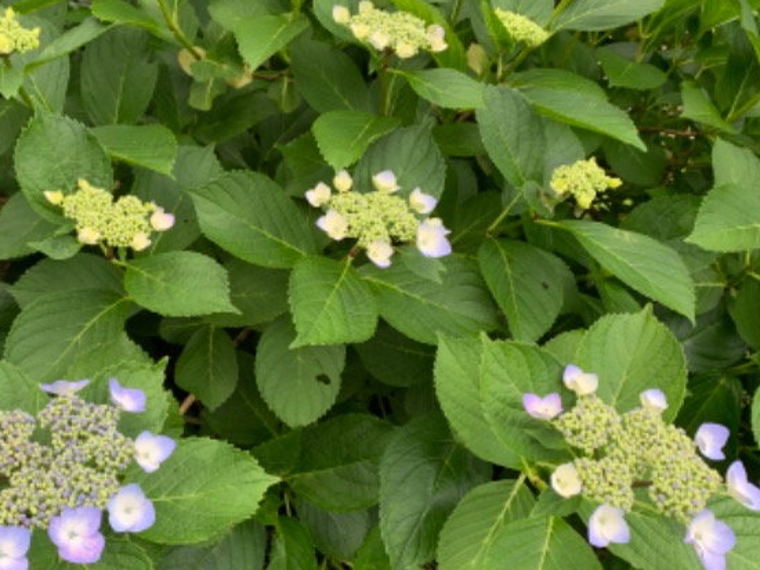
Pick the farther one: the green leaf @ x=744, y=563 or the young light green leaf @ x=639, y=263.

The young light green leaf, by depth.

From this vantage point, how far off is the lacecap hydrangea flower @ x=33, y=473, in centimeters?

The lacecap hydrangea flower @ x=33, y=473 sits about 41.9cm away.

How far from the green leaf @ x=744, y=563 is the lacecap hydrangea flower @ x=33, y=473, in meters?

roughly 0.310m

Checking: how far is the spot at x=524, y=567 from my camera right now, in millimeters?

Depth: 463mm.

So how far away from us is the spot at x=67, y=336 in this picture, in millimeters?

The depth is 545mm.

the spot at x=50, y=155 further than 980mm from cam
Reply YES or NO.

NO

